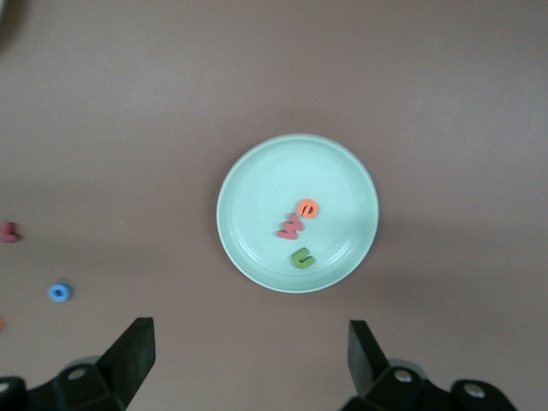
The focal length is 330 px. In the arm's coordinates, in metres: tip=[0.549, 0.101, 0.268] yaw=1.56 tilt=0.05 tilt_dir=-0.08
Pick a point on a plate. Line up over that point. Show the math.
Plate: pixel (257, 187)
Going straight down, the gripper lands at: (266, 219)
Offset right in the image ≈ -0.010 m
Offset up in the image ≈ 0.041 m
Image right, in the arm's axes = (cos(yaw), sin(yaw)) = (cos(1.56), sin(1.56)) = (0.011, 1.000)
Image up, in the arm's axes = (-sin(yaw), cos(yaw)) = (-1.000, 0.011)
Move = offset right × image right + offset up × image up = -0.010 × (0.011, 1.000) + 0.041 × (-1.000, 0.011) = (-0.041, -0.010) m
Goal = tip + move = (0.549, 0.101) + (-0.041, -0.010) = (0.508, 0.091) m
Length of the move = √((-0.041)² + (-0.010)²) = 0.042 m
Already lined up (within 0.02 m)? 0.042 ≥ 0.02, so no
